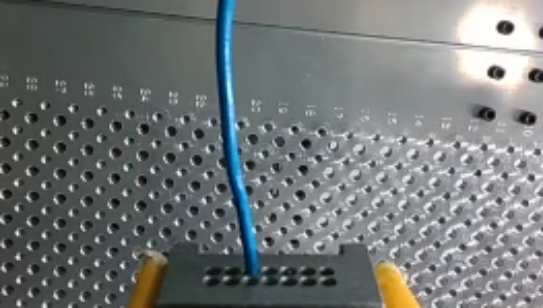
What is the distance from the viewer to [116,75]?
44.2 centimetres

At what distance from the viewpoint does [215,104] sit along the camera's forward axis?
449mm

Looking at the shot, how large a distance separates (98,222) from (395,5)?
268mm

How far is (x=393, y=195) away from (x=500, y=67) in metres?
0.118

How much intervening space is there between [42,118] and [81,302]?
14.9 centimetres

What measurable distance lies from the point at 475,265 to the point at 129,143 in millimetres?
283

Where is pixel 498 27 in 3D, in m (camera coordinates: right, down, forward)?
(0.157, -0.087, 0.439)

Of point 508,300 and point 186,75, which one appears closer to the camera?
point 186,75

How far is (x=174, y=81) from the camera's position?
0.445 meters

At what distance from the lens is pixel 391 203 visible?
472 mm

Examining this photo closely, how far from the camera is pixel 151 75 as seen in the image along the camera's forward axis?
1.454ft

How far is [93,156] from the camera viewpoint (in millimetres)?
457

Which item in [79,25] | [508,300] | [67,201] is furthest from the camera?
[508,300]

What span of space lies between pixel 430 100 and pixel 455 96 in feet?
0.058

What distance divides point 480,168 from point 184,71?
0.229 m

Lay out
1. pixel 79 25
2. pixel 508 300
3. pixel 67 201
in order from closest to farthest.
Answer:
1. pixel 79 25
2. pixel 67 201
3. pixel 508 300

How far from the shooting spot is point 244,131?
1.492ft

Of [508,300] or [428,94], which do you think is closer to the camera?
[428,94]

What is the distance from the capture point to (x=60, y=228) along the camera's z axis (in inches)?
18.56

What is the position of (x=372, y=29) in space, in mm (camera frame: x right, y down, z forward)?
(70, -86, 438)

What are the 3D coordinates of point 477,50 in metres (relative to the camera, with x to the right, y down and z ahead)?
(0.145, -0.072, 0.445)

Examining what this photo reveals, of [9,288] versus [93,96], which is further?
[9,288]

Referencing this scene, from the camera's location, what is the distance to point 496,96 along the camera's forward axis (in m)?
0.452
